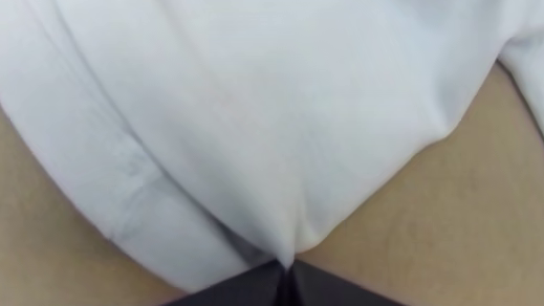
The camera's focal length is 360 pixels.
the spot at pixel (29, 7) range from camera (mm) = 108
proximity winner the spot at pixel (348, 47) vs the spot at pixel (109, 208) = spot at pixel (109, 208)
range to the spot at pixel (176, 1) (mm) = 118
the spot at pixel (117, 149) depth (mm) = 112
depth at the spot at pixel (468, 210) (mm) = 147
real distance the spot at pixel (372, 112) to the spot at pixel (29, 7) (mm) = 139
